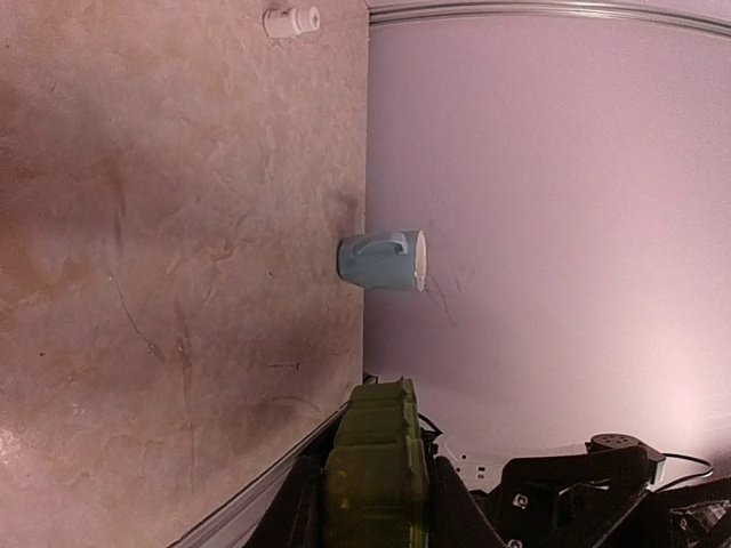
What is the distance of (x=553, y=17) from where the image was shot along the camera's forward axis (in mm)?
632

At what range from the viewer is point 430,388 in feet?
2.404

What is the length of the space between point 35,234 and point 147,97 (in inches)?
4.63

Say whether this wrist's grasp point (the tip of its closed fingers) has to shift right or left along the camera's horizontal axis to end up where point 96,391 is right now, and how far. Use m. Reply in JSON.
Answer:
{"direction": "left", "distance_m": 0.156}

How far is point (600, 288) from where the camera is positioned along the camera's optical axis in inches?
24.99

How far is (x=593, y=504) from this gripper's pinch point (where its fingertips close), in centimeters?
14.1

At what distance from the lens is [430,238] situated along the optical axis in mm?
726

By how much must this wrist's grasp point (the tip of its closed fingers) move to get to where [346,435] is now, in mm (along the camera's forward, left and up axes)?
(5, 7, 9)

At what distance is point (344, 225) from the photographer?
57.7cm

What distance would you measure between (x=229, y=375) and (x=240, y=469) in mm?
95

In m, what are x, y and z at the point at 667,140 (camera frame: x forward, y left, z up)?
(0.580, -0.562, 0.250)

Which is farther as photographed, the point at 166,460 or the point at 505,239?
the point at 505,239

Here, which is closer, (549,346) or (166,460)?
(166,460)

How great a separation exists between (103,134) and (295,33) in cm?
23.6

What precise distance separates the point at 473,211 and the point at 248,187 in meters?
0.466

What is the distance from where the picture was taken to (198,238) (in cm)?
28.1

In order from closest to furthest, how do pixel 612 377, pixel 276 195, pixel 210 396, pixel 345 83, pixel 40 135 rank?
pixel 40 135, pixel 210 396, pixel 276 195, pixel 345 83, pixel 612 377

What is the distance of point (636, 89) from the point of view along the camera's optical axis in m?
0.593

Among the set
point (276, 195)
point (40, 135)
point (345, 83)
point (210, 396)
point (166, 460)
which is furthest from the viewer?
point (345, 83)

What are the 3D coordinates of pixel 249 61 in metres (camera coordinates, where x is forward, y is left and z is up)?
(0.325, 0.108, 0.196)

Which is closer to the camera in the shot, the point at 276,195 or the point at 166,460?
the point at 166,460

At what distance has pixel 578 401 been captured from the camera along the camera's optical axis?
649 millimetres

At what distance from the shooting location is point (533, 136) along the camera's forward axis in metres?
0.661

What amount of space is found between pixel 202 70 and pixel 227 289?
178mm

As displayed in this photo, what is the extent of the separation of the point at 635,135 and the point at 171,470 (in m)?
0.831

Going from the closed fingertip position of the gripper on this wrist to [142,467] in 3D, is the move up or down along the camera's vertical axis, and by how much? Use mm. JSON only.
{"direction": "down", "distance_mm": 76}

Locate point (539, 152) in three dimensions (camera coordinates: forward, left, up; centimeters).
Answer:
(66.0, -31.0, 22.0)
